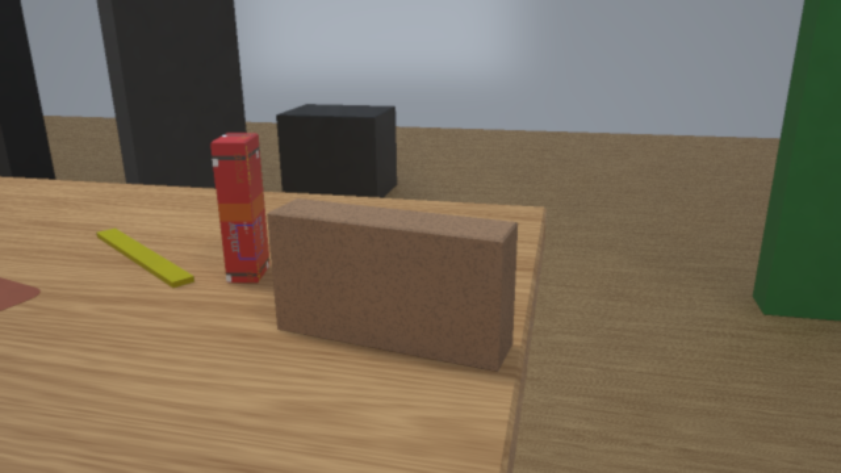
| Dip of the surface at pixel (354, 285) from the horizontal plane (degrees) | 90 degrees |
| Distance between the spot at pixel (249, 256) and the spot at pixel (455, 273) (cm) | 13.3 cm |
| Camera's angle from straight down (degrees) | 71 degrees |
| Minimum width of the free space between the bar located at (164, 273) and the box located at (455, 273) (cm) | 7.2 cm |
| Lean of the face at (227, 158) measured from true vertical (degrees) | 0 degrees |
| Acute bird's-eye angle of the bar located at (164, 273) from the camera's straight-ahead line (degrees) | 43 degrees |
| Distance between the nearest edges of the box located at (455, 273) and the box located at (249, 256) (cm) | 4.2 cm |
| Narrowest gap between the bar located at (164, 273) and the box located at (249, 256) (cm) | 1.8 cm |
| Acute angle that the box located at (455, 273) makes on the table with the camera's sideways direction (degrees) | 22 degrees |
